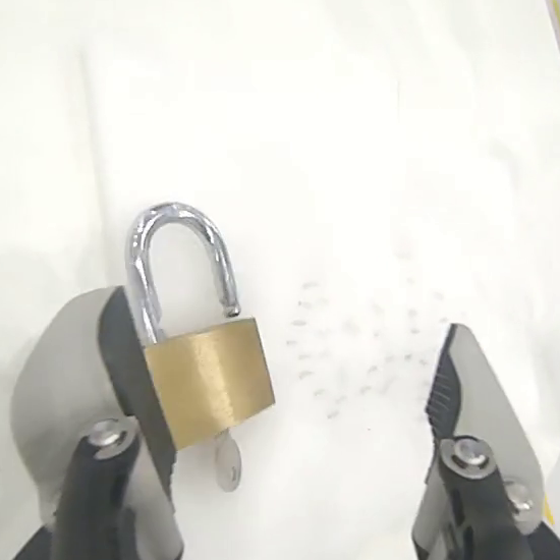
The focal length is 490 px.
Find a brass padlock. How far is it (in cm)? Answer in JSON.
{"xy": [209, 376], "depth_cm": 15.6}
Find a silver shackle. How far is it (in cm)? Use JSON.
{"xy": [159, 215], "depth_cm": 16.0}
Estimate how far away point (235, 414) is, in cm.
16.3
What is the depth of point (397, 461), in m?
0.247
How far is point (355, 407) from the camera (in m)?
0.227
